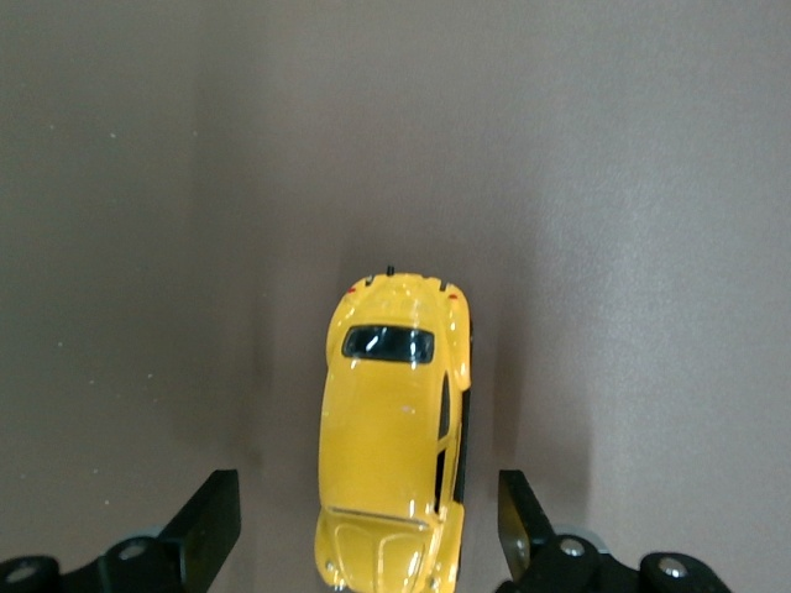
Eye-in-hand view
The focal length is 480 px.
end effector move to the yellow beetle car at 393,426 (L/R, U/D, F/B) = right: 0.9 cm, up: 3.1 cm, back: 3.1 cm
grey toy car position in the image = not in the image
